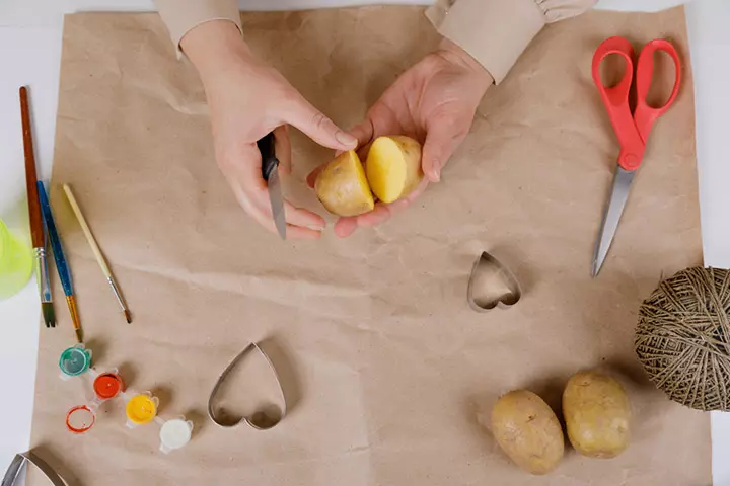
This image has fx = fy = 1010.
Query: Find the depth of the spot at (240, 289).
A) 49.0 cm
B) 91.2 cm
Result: B
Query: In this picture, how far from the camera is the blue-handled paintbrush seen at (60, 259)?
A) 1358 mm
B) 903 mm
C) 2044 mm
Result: B
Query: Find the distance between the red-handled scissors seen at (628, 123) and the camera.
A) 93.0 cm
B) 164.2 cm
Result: A
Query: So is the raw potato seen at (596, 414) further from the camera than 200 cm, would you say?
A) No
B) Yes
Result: A
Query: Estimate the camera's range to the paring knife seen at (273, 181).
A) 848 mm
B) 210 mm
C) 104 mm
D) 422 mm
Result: A
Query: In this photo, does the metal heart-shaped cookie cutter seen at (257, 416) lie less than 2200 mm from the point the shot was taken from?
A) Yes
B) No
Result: A
